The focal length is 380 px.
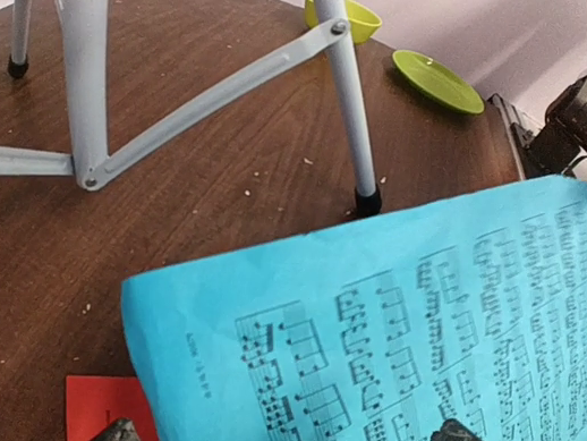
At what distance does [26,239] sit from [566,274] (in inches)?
12.70

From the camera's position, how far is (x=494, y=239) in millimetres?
171

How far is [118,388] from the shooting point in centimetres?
15.3

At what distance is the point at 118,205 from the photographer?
0.723 feet

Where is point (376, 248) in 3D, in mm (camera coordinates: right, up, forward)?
(32, -11, 142)

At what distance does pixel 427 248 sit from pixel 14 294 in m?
0.21

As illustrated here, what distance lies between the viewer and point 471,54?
0.60 metres

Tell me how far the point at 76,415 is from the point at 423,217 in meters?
0.18

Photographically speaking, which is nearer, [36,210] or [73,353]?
[73,353]

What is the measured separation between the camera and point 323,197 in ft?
0.92

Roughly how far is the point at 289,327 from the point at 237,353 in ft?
0.06

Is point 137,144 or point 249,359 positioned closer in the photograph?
point 249,359

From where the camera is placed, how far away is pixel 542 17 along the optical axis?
0.51 meters

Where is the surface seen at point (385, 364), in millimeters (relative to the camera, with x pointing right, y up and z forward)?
(36, -55, 137)

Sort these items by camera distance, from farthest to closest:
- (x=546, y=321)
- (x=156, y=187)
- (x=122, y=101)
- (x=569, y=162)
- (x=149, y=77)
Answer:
(x=569, y=162) → (x=149, y=77) → (x=122, y=101) → (x=156, y=187) → (x=546, y=321)

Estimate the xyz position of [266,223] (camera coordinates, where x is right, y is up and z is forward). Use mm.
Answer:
(-17, -2, 248)

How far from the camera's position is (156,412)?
104 millimetres

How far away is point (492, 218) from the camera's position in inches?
6.74

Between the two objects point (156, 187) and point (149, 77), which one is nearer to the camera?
point (156, 187)

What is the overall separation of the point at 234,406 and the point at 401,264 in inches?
3.25

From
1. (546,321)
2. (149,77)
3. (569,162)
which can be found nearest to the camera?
(546,321)

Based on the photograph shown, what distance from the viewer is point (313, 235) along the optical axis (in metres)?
0.13

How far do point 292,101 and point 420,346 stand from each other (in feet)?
0.90
